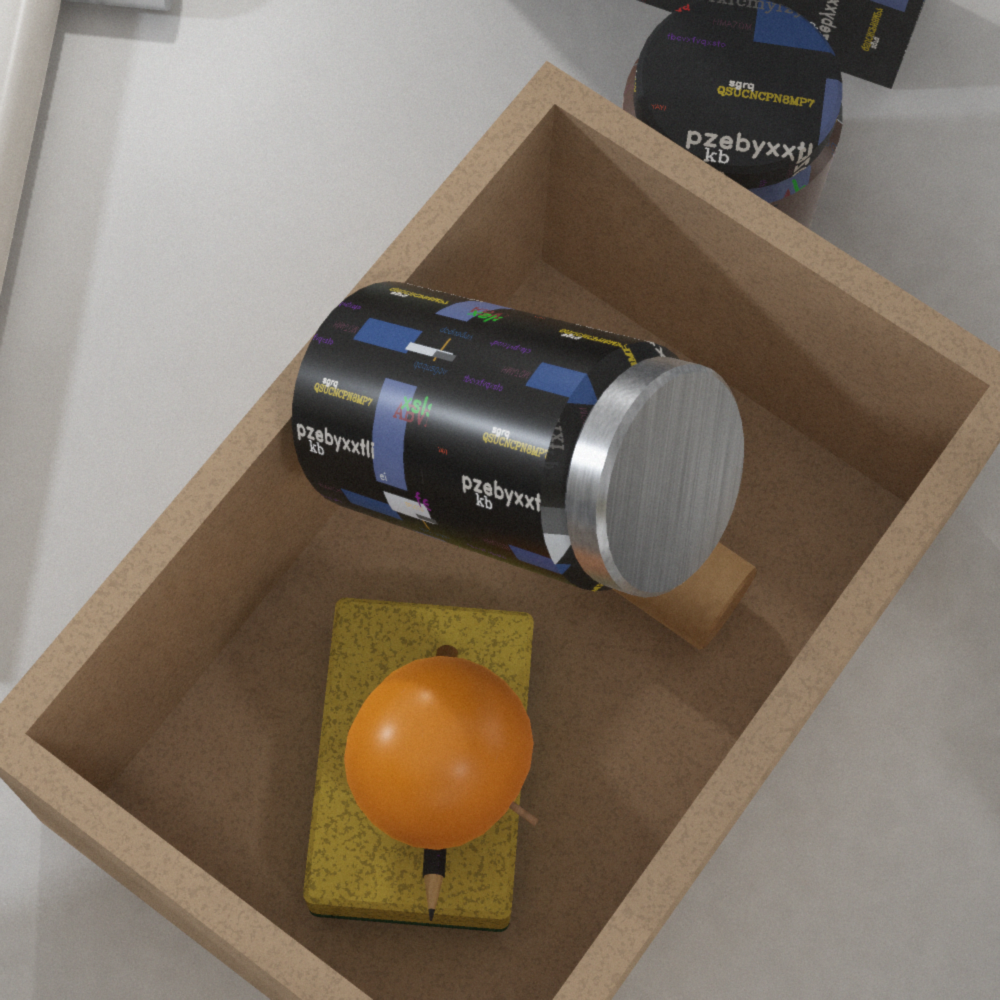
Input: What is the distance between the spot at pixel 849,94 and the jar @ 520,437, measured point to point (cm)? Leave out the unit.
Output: 32.8
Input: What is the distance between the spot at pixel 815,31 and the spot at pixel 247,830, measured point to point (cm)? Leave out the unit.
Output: 35.2
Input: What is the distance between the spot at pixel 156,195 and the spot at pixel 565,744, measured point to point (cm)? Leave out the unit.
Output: 27.6
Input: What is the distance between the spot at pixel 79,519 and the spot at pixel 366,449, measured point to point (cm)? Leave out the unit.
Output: 18.9
